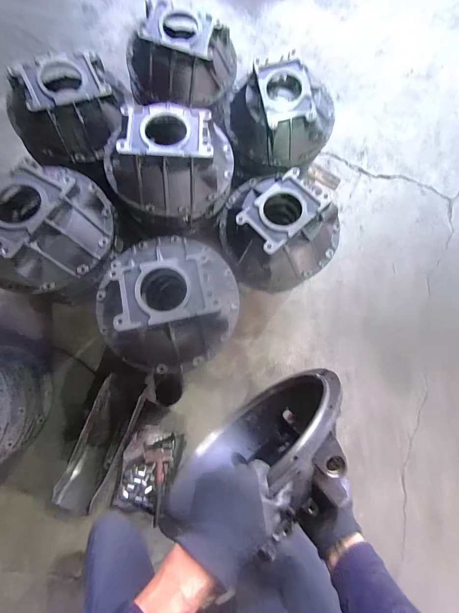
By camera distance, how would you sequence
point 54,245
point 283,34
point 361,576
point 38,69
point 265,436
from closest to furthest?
point 361,576
point 265,436
point 54,245
point 38,69
point 283,34

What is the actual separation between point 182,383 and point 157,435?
21.5cm

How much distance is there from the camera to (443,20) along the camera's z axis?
4.708ft

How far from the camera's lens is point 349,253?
4.209ft

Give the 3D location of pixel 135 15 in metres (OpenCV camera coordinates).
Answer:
(-0.480, -1.484, 1.465)

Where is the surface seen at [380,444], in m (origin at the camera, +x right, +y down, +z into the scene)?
(0.595, 0.547, 1.134)

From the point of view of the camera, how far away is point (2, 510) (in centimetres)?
108.4

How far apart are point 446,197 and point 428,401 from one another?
3.029 feet

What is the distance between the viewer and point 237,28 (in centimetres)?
147.4

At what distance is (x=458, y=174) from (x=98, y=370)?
6.040 feet

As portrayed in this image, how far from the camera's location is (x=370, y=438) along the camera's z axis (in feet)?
3.757

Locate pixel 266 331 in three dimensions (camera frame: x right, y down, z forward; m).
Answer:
(0.154, 0.107, 1.208)

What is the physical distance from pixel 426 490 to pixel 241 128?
148.1 cm

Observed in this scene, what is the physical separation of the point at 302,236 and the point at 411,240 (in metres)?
0.774

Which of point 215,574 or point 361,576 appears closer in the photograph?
point 215,574

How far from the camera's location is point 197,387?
114.1 centimetres

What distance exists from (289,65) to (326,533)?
1205mm

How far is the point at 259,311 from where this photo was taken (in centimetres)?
119.4

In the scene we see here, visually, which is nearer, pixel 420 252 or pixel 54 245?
pixel 54 245

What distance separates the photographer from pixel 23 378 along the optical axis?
94.0 cm

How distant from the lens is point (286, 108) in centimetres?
90.1

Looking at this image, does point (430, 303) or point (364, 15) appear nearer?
point (430, 303)

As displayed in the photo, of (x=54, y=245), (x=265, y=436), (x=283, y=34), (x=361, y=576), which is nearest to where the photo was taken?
(x=361, y=576)
